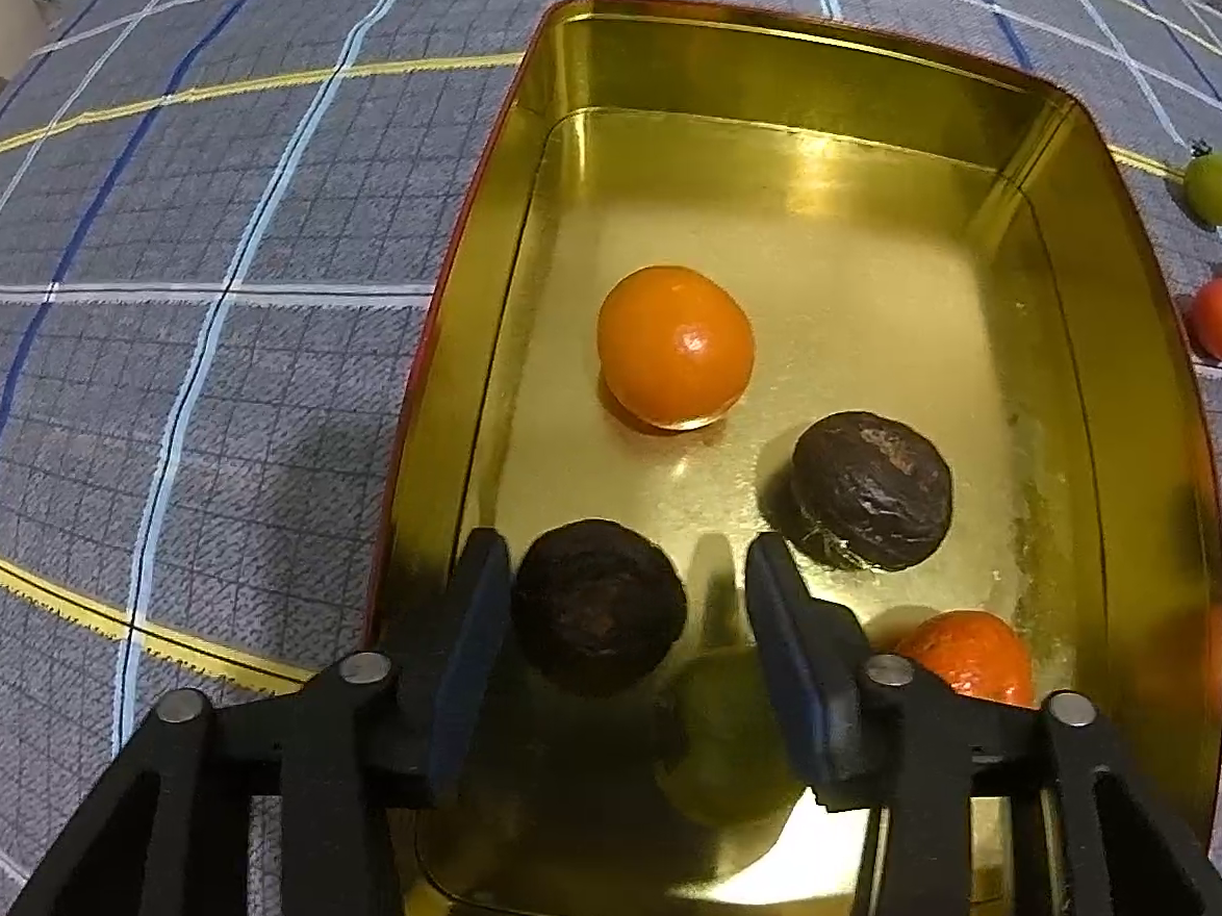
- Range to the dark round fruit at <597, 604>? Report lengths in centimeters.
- The dark round fruit at <597, 604> sits about 11.8cm away.
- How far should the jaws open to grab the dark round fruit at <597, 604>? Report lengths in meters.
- Around 0.035m across.
